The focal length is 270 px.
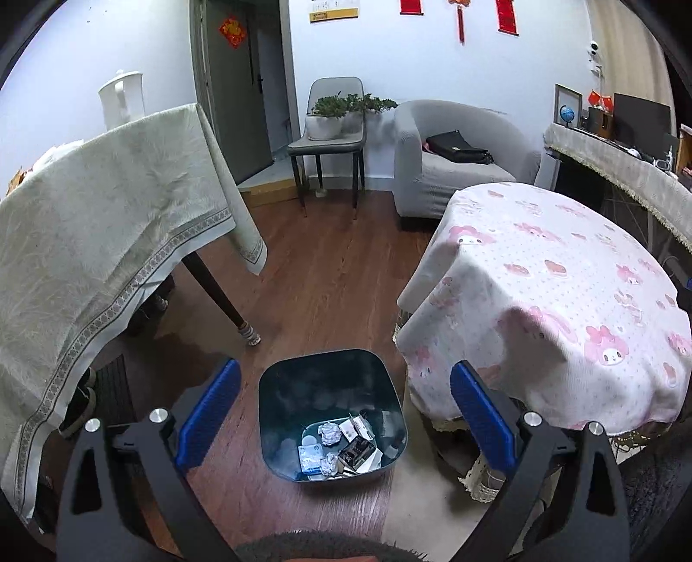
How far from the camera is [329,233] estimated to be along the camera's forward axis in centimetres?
135.3

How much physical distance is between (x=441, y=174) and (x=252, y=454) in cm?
124.5

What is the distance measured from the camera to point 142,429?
55 mm

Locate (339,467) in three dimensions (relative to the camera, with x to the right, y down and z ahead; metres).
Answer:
(-0.010, 0.403, 0.494)

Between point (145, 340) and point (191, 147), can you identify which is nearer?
point (191, 147)

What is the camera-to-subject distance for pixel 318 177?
1716mm

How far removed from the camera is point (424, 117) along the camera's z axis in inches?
49.13

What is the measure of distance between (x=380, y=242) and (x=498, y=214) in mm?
931

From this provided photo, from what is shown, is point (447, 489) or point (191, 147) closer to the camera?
point (191, 147)

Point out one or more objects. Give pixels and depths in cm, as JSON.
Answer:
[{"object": "bin", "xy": [276, 389], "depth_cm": 47.1}]

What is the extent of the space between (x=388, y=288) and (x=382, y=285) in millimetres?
31

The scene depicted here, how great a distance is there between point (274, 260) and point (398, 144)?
0.765 metres

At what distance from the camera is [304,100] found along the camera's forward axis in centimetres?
145.8

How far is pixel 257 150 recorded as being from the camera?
240.7 cm

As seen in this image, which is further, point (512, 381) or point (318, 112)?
point (318, 112)

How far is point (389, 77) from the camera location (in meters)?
1.258

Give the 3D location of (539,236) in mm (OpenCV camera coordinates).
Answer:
(267, -69, 286)

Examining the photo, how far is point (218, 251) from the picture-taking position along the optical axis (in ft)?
4.327
